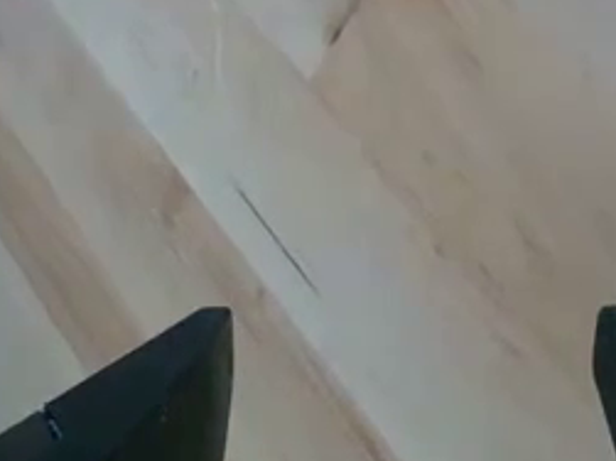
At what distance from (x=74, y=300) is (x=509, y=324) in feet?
0.487

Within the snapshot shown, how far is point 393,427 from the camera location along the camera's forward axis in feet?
0.591

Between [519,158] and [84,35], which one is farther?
[84,35]

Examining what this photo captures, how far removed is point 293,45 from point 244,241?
5.0cm

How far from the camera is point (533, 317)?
0.155 meters

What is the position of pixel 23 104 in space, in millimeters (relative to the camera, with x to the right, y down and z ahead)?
(-91, -41, 264)

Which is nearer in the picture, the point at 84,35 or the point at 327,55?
the point at 327,55

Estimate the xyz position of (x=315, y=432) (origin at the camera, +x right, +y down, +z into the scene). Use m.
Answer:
(0.002, 0.049, 0.195)

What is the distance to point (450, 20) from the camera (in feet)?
0.528

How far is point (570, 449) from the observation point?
153mm

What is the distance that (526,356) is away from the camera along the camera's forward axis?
0.157 m

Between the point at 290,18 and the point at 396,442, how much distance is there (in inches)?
3.95

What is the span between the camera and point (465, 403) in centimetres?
16.7

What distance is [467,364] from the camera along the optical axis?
0.545ft

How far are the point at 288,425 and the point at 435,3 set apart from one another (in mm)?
107

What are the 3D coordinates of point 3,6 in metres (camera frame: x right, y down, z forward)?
(-0.099, -0.073, 0.266)

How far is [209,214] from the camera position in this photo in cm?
21.2

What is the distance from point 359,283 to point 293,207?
25mm

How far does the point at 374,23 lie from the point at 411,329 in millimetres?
67

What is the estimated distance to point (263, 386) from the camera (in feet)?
0.673

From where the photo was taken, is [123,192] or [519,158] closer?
[519,158]
